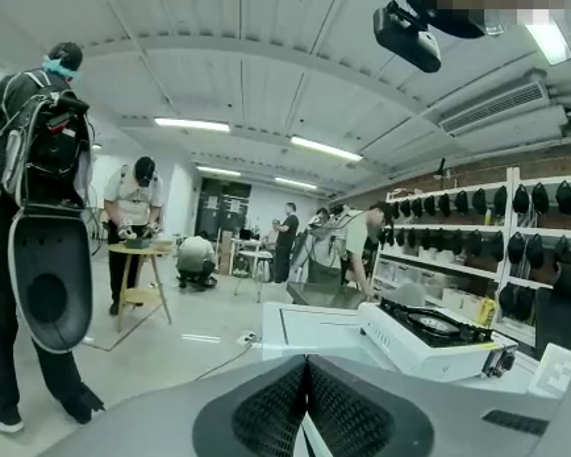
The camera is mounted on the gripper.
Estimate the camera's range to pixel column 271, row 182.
around 5286 millimeters
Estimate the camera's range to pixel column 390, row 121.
around 2721 millimeters
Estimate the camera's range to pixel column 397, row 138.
around 3097 millimeters
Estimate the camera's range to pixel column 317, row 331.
around 448 millimeters
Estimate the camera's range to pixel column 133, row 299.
around 1551 millimeters
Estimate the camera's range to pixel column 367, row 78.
around 1956 millimeters
